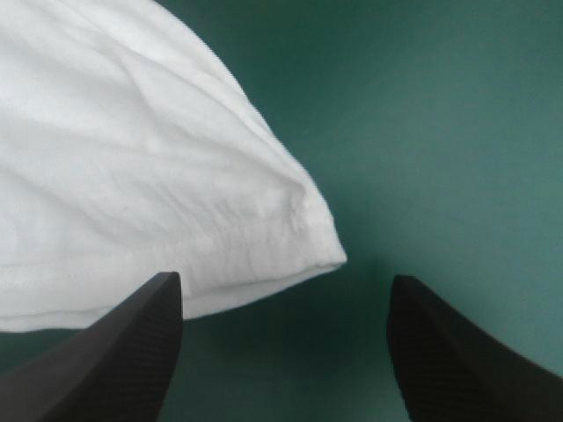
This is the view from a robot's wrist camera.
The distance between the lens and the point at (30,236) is sixteen centimetres.
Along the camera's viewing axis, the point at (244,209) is fourteen centimetres out.
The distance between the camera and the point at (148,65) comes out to fifteen centimetres.
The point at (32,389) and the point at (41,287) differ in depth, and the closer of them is the point at (32,389).
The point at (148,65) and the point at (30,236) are eight centimetres apart.
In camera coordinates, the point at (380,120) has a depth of fifteen centimetres.
